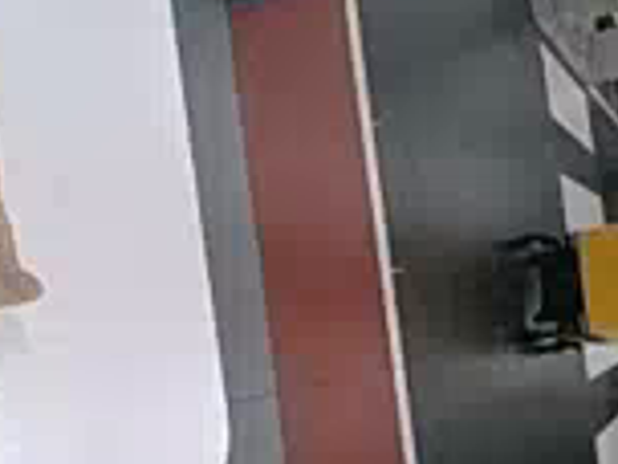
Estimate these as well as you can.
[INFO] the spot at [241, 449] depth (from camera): 2004 millimeters
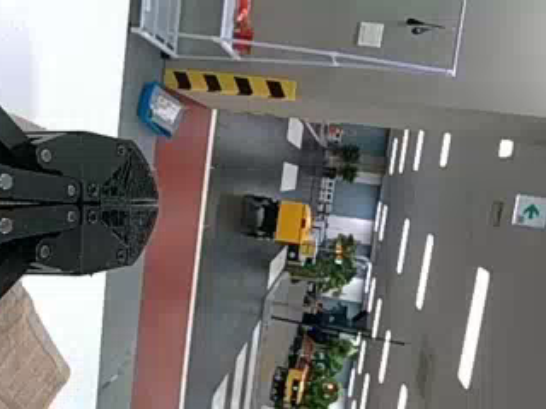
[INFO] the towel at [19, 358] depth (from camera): 434 millimeters
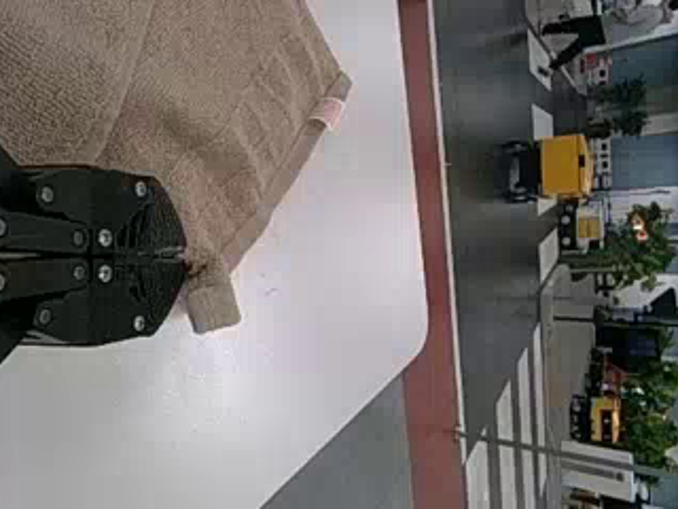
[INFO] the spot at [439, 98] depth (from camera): 2998 millimeters
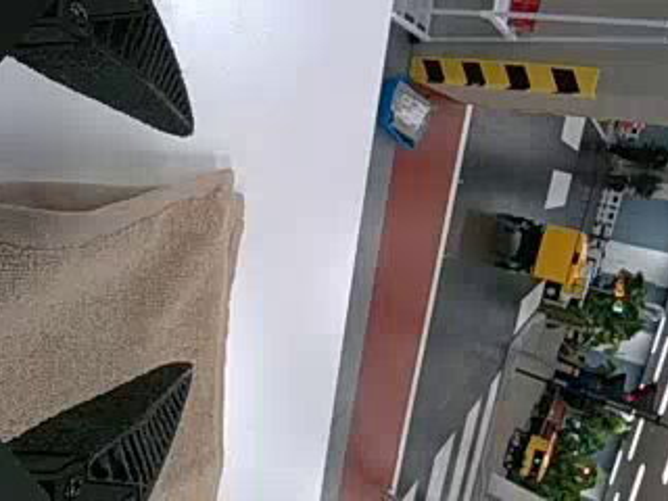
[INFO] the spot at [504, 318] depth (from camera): 5586 millimeters
